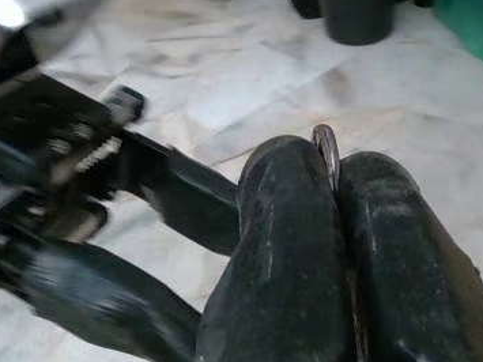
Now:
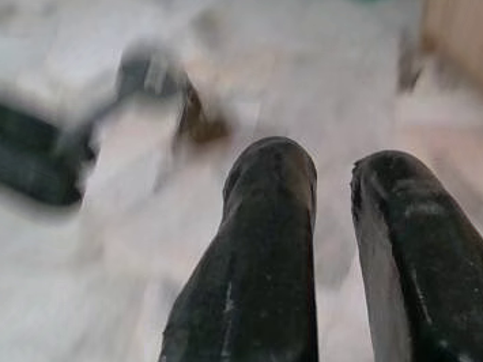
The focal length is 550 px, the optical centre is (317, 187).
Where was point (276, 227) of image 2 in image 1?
on the gripper
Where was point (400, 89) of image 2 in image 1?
out of view
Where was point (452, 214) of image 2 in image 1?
on the gripper
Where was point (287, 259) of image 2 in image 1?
on the gripper
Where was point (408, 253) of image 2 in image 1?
on the gripper
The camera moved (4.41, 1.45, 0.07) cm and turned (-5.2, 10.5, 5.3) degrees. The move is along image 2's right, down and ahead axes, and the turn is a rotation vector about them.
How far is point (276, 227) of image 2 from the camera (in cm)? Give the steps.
In image 1: it moves with the camera, so can't triangulate
Depth ≈ 6.7 cm
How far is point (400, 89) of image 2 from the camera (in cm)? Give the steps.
In image 1: out of view, so can't triangulate
Depth ≈ 137.3 cm
